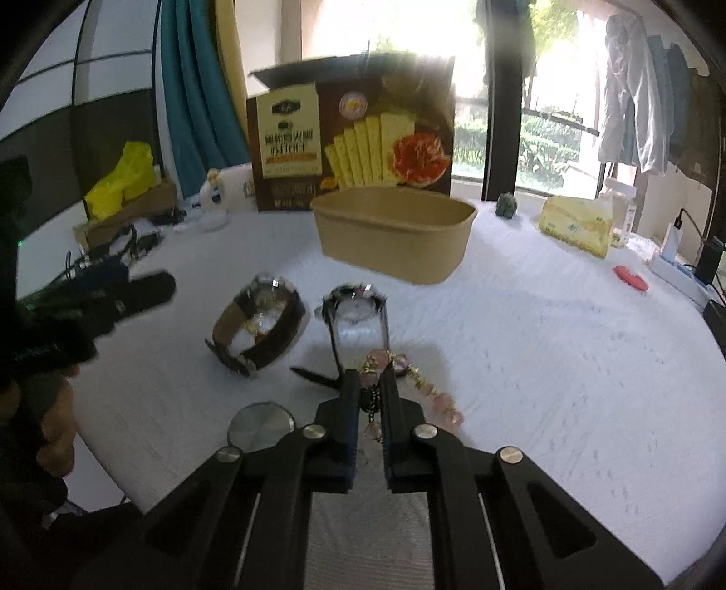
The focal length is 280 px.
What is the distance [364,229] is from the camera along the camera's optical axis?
0.790 ft

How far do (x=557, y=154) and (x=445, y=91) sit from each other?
2.113 meters

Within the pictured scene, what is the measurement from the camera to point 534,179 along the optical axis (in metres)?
1.783

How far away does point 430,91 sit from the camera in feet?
0.951

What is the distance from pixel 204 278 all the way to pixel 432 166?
33.1cm

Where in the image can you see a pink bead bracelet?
(443, 405)

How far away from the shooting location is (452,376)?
0.161 m

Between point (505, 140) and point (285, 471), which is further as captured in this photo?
point (505, 140)

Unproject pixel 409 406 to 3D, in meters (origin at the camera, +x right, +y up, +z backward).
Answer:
(0.015, -0.037, -0.095)

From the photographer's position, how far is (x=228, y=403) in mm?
146

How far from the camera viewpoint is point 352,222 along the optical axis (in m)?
0.243

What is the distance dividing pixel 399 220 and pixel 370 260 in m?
0.106

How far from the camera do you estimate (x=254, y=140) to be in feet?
1.231

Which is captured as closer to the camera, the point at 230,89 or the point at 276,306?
the point at 276,306

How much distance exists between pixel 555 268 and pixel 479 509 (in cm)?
30.7

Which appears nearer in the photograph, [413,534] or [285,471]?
[285,471]

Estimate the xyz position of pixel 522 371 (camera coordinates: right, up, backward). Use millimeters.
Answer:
(101, -44, -158)

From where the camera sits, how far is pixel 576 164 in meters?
1.564
